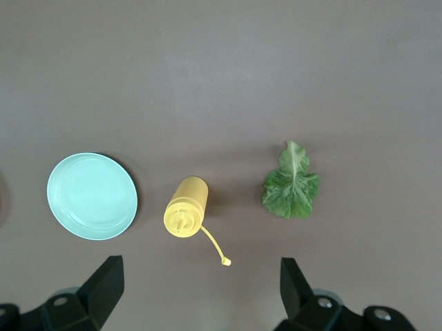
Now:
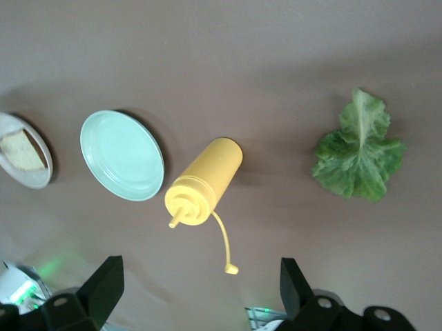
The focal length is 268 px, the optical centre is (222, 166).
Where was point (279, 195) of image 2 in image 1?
[236, 222]
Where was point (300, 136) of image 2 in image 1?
[252, 174]
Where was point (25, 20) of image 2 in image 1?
[12, 72]
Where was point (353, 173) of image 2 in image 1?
[290, 199]
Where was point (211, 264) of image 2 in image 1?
[171, 302]
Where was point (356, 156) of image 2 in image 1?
[291, 185]
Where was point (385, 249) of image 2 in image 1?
[315, 259]
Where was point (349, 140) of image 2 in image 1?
[286, 174]
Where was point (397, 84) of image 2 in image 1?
[310, 139]
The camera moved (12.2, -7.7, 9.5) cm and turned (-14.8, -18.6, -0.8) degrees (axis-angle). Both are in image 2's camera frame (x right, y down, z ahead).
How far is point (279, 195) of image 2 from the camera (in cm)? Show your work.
Match in image 1: (236, 222)
Lens distortion: small
With the camera's turn undone = (236, 222) rotated by (14.8, 18.6, 0.8) degrees = (327, 154)
Parallax in x = 327 - 279 = 48 px
Pixels from centre = 327 - 222 = 105 px
Depth = (focal length * move right - pixels from centre * move ahead) / parallax = (268 * 12.2 - 105 * 9.5) / 48 = (3269.6 - 997.5) / 48 = 2272.1 / 48 = 47.3 cm
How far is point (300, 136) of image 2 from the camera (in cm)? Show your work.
Match in image 1: (252, 174)
Lens distortion: small
With the camera's turn undone = (252, 174) rotated by (14.8, 18.6, 0.8) degrees = (350, 101)
Parallax in x = 350 - 300 = 50 px
Pixels from centre = 350 - 222 = 128 px
Depth = (focal length * move right - pixels from centre * move ahead) / parallax = (268 * 12.2 - 128 * 9.5) / 50 = (3269.6 - 1216) / 50 = 2053.6 / 50 = 41.1 cm
